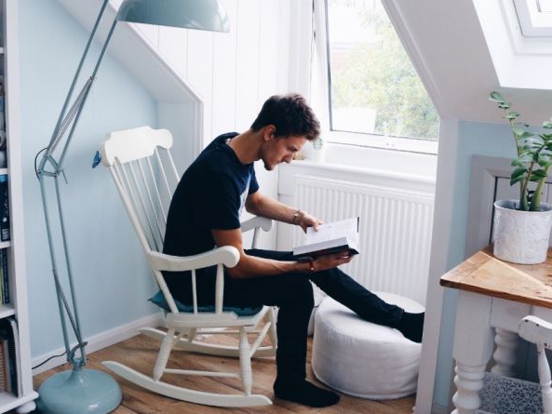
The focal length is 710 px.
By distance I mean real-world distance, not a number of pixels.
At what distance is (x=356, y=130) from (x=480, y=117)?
1361 millimetres

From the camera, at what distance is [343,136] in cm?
378

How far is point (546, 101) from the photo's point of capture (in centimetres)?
222

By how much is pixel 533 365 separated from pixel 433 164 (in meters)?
1.21

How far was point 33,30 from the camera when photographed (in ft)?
8.68

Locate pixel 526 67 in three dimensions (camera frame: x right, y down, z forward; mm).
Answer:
(822, -458, 2333)

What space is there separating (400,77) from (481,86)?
1.20 meters

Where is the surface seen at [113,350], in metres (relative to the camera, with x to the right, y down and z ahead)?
(-0.72, 0.63, 3.13)

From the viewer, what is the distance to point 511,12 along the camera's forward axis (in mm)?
2286

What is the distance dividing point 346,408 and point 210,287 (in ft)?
2.28

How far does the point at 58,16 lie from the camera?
272 centimetres

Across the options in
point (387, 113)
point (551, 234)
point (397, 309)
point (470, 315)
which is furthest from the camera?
point (387, 113)

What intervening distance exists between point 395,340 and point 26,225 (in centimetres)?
150

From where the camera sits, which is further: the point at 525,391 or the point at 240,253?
the point at 240,253

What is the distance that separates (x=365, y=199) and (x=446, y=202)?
86 centimetres

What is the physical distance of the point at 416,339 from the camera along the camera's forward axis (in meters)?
2.81

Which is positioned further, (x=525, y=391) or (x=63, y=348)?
(x=63, y=348)

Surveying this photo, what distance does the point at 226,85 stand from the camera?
3.22 m

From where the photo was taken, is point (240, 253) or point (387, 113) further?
point (387, 113)

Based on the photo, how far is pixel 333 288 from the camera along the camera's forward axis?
2.81 meters

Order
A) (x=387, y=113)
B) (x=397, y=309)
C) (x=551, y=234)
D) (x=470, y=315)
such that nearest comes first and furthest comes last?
(x=470, y=315) → (x=551, y=234) → (x=397, y=309) → (x=387, y=113)

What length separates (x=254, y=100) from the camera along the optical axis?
342 centimetres

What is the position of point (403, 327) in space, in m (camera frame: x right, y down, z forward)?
(0.50, 0.47, 2.81)
